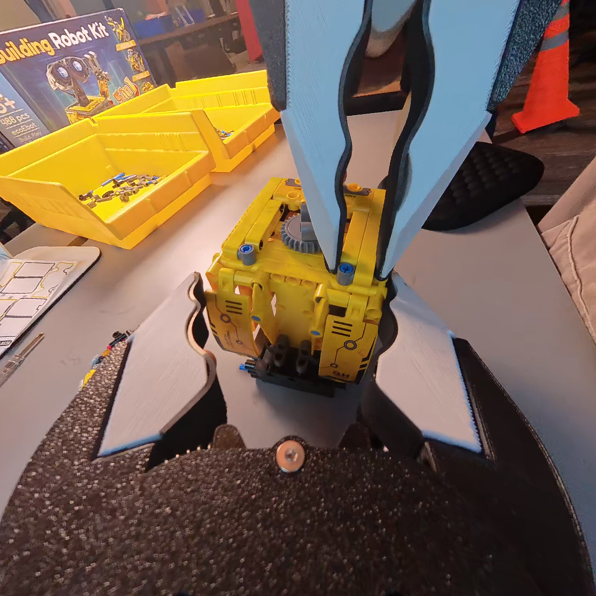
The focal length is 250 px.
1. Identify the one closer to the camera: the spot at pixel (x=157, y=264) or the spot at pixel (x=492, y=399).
The spot at pixel (x=492, y=399).
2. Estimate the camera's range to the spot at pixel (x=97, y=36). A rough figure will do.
Around 46 centimeters.
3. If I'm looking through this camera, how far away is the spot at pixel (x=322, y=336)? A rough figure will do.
Around 13 centimeters.
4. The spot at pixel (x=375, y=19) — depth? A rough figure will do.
Around 10 centimeters.
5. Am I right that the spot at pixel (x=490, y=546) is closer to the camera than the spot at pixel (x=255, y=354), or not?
Yes.
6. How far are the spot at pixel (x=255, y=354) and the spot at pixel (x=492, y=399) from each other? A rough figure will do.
Around 12 centimeters.
